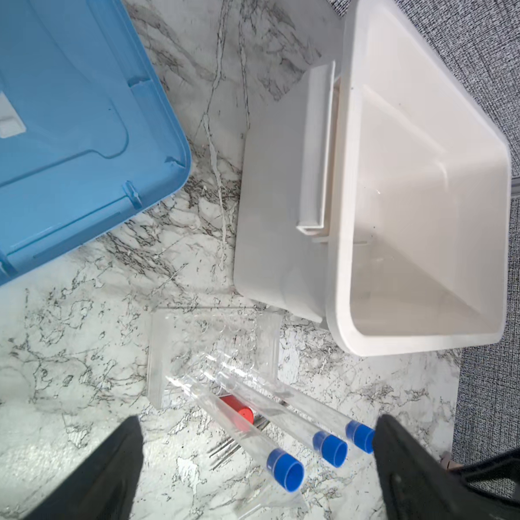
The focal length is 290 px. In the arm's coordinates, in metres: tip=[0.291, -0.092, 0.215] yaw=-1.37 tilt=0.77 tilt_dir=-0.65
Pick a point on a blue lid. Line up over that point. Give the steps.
Blue lid: pixel (284, 466)
Where the gripper would land: (115, 330)
Gap right in the picture ≈ 0.057 m
Gap up in the picture ≈ -0.055 m
Picture right, in the arm's axes = (cos(yaw), sin(yaw)) = (cos(-1.37), sin(-1.37)) = (0.199, -0.980)
Picture up, in the arm's axes = (-sin(yaw), cos(yaw)) = (0.980, 0.199)
Move = gap right × picture right + gap up × picture up = 0.057 × (0.199, -0.980) + (-0.055) × (0.980, 0.199) = (-0.043, -0.067) m
Goal = tip + move = (0.291, -0.092) + (-0.043, -0.067) = (0.248, -0.159) m
Distance to move = √((-0.043)² + (-0.067)²) = 0.080 m
Lined up before moving (within 0.02 m)? 0.080 ≥ 0.02, so no
